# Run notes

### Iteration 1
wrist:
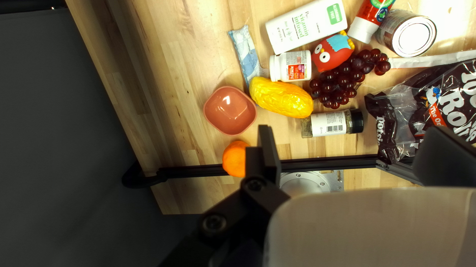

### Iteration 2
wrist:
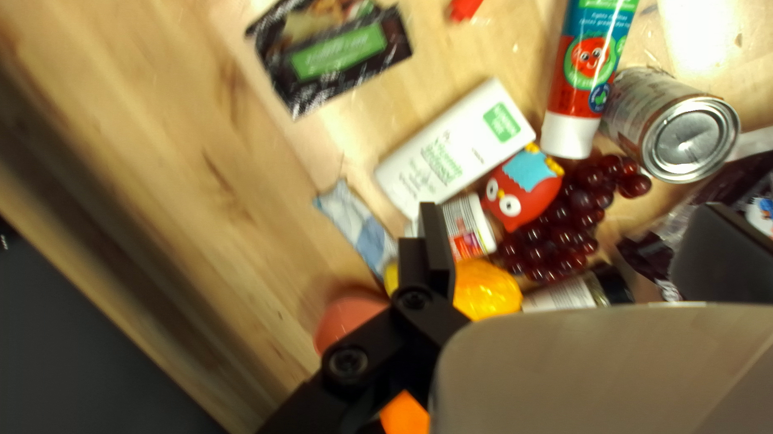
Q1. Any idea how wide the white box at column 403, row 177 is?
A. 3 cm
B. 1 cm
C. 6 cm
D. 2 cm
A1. C

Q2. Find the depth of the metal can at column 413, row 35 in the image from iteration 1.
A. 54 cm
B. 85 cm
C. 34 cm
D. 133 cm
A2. C

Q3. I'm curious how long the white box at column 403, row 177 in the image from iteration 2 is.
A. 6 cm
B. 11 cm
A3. B

